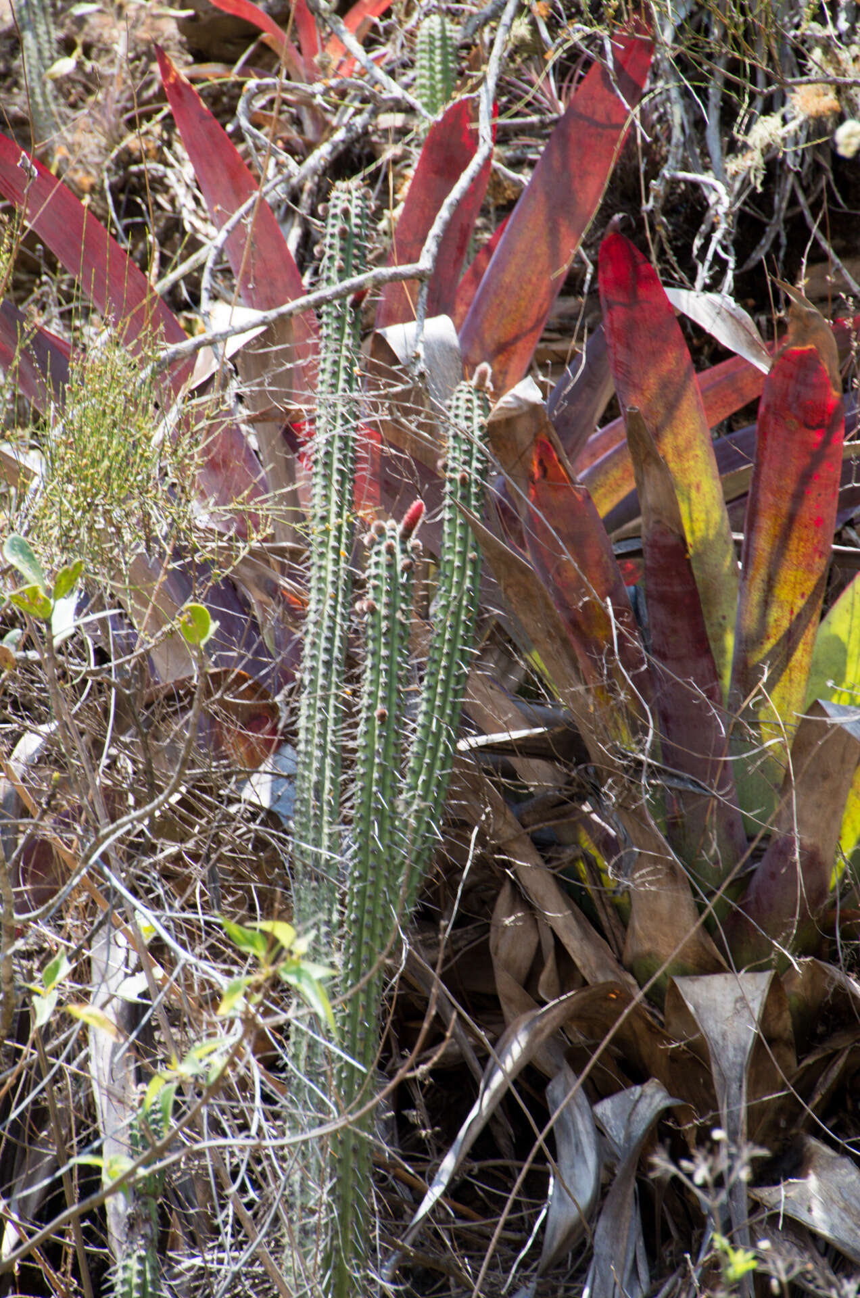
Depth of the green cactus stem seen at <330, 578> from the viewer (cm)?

About 109.3 centimeters.

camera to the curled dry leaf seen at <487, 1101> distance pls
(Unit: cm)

About 105.2 centimeters.

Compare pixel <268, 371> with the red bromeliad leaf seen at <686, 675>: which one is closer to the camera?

The red bromeliad leaf seen at <686, 675>.

